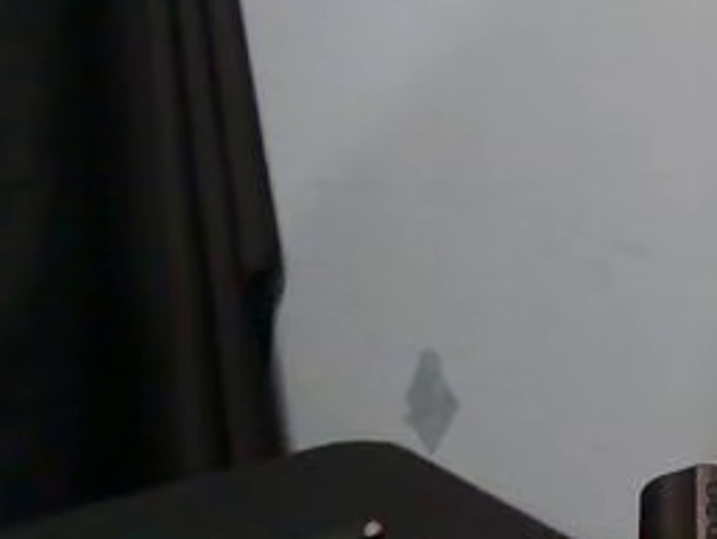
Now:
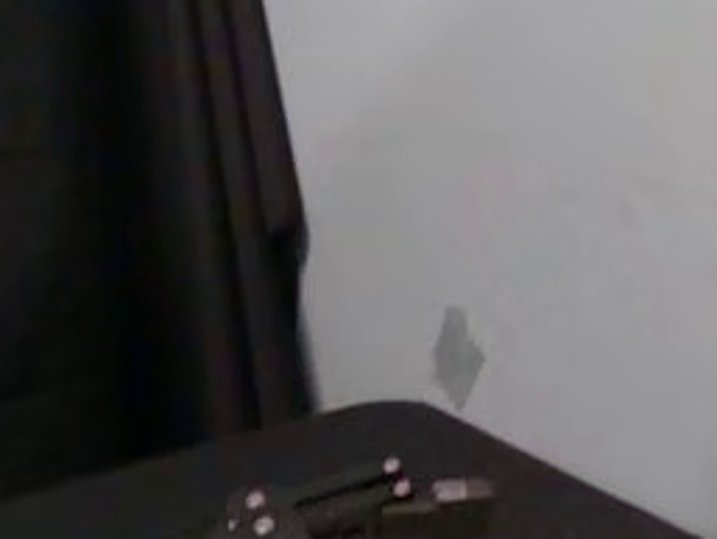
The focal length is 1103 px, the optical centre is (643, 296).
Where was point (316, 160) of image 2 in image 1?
[294, 201]
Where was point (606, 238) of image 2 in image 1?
[580, 294]
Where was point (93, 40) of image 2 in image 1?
[76, 77]
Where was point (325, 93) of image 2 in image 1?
[305, 137]
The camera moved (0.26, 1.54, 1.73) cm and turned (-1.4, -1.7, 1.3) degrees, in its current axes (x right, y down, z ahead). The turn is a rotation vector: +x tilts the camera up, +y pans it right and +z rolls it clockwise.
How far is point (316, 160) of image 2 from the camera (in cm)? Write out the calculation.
Same point in image 1: (294, 201)
Lens distortion: small
Corrected for the turn = (294, 201) rotated by (1.4, 1.7, -1.3) degrees = (327, 182)
Parallax in y = 182 − 160 = 22 px
Pixels from centre = 182 − 296 = -114 px
Depth = (focal length × move down − pixels from centre × move ahead) ÷ parallax = (1103 × 1.54 − (-114) × 1.73) ÷ 22 = (1698.62 − (-197.22)) ÷ 22 = 1895.84 ÷ 22 = 86.2 cm
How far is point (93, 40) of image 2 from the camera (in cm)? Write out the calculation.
Same point in image 1: (76, 77)
Lens distortion: small
Corrected for the turn = (76, 77) rotated by (1.4, 1.7, -1.3) degrees = (109, 65)
Parallax in y = 65 − 40 = 25 px
Pixels from centre = 65 − 296 = -231 px
Depth = (focal length × move down − pixels from centre × move ahead) ÷ parallax = (1103 × 1.54 − (-231) × 1.73) ÷ 25 = (1698.62 − (-399.63)) ÷ 25 = 2098.25 ÷ 25 = 83.9 cm
